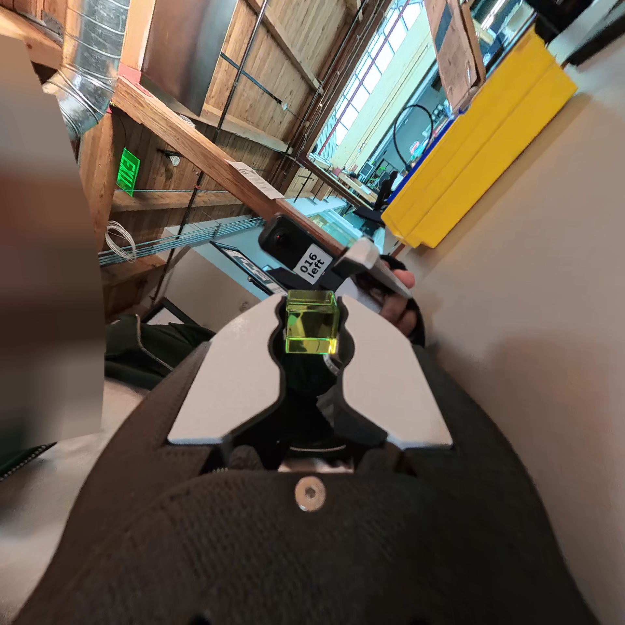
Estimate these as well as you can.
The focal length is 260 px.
**Which of the spot at 197,375 and the spot at 351,462 is the camera farther from?
1. the spot at 351,462
2. the spot at 197,375**
1.

**Of the two, the spot at 369,407 and the spot at 127,39, which is closest to the camera?
1. the spot at 369,407
2. the spot at 127,39**
1.

**Say whether the spot at 405,429 is located less than 0.05 m from the camera that shot this.
1. No
2. Yes**
1.

**Please report the distance between the lens and the spot at 619,516.
1. 0.085 m
2. 0.186 m
3. 0.405 m
4. 0.882 m**
1.

**Give an estimate of the distance between the spot at 369,407 and the spot at 351,462.
1. 0.286 m
2. 0.445 m
3. 0.691 m**
1.

**If I'm looking through this camera, how far away is the spot at 492,239?
1. 0.543 m
2. 0.290 m**
2.

**Estimate the true distance between the spot at 619,516 and the spot at 405,429.
1. 0.167 m
2. 0.086 m**
2.

